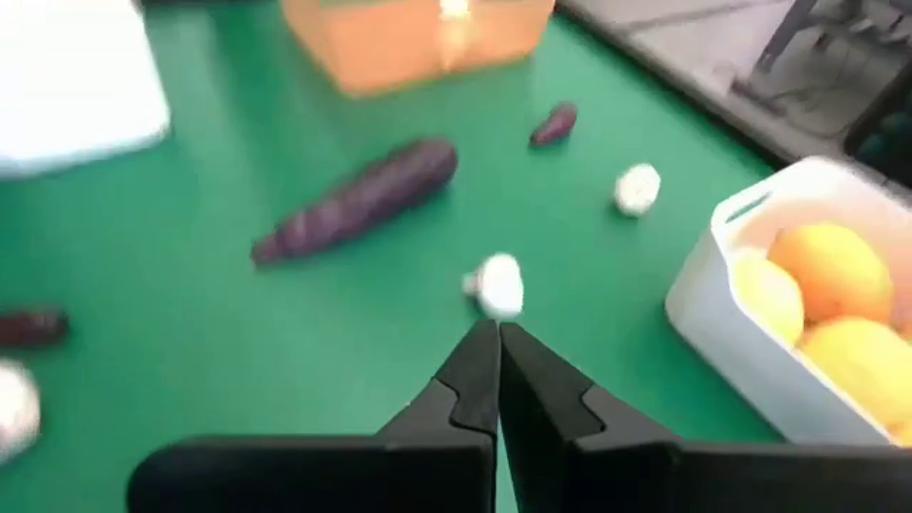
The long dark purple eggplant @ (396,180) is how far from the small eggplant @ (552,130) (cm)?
16.5

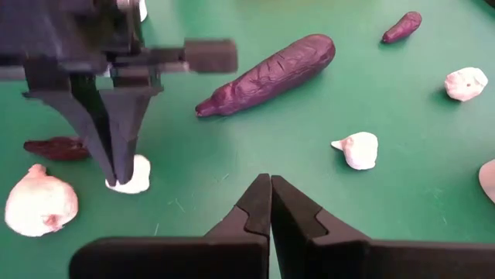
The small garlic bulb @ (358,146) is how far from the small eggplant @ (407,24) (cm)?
19.6

